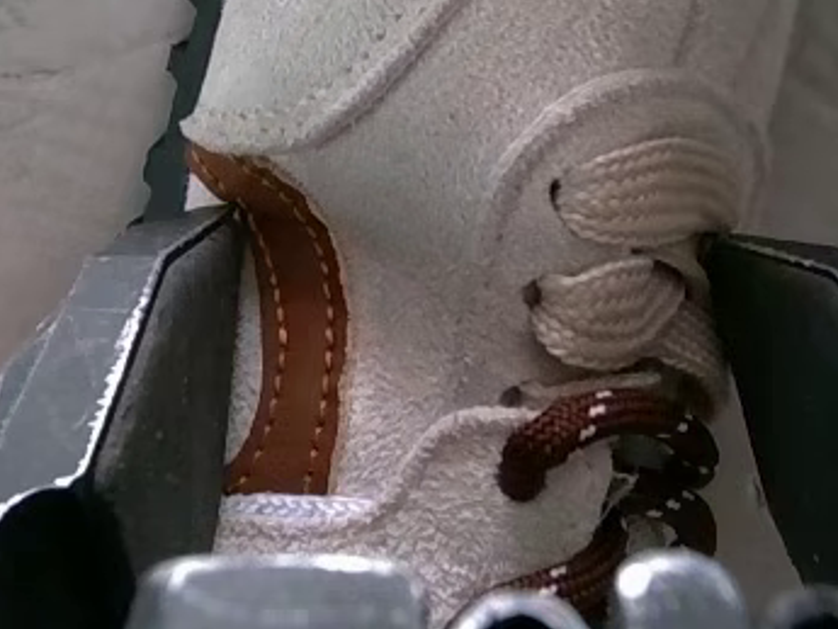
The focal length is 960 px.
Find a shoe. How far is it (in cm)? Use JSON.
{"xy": [491, 81], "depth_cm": 8.6}
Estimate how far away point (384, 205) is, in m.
0.09
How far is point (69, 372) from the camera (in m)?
0.07
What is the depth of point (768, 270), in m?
0.09
